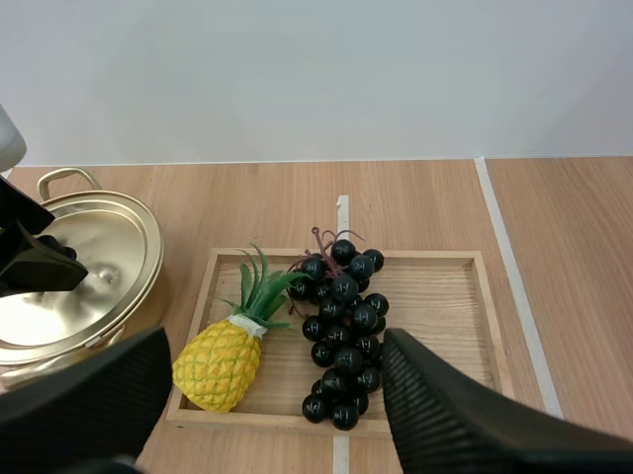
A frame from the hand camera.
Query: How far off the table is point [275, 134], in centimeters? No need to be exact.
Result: 4 centimetres.
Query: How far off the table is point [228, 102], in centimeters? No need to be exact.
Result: 9 centimetres.
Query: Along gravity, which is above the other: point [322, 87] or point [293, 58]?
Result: Point [293, 58].
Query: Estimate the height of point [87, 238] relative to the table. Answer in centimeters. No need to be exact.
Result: 7 centimetres.
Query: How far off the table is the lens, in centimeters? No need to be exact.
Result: 33 centimetres.
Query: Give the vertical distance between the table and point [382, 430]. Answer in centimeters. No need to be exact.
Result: 2 centimetres.
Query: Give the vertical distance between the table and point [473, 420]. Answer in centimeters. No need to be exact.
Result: 26 centimetres.
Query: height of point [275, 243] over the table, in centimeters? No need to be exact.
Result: 0 centimetres.
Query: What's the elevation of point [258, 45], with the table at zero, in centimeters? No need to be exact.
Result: 15 centimetres.
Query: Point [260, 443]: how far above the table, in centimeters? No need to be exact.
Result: 0 centimetres.
